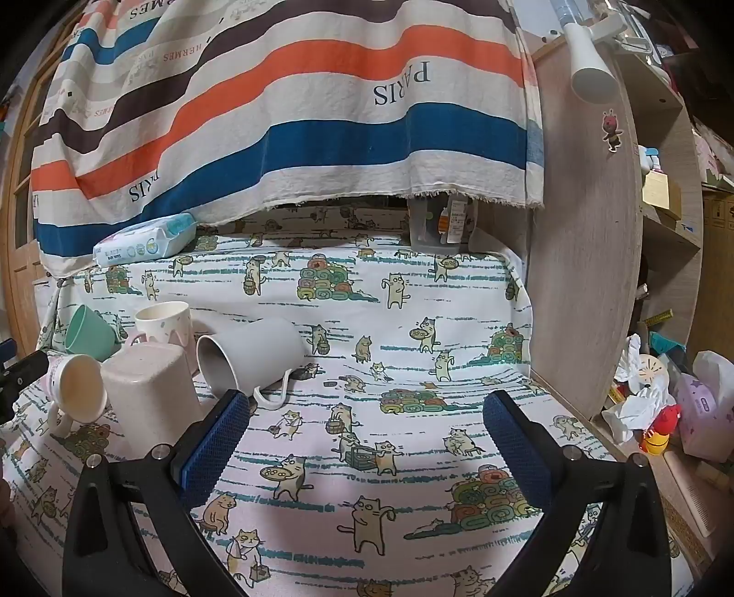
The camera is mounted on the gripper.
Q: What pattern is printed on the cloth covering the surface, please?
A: It has cartoon cats along with bluish-green lines and leafy-looking clumps.
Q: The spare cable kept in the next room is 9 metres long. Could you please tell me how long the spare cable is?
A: The spare cable is 9 metres long.
Q: Tell me the distance from the viewpoint to the grey mug located at x=252, y=353.
A: ~28.0 centimeters
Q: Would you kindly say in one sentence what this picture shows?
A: It shows a robot gripper facing a cloth-covered surface with a group of cups on the left and cluttered shelves on the right.
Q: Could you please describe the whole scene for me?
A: Several mugs and cups stand or lie on the left of a surface covered in patterned cloth, with a striped curtain hanging above. Two dark gripper fingers with blue pads reach in from the bottom. On the right is a wooden shelf unit with assorted items and crumpled tissue nearby.
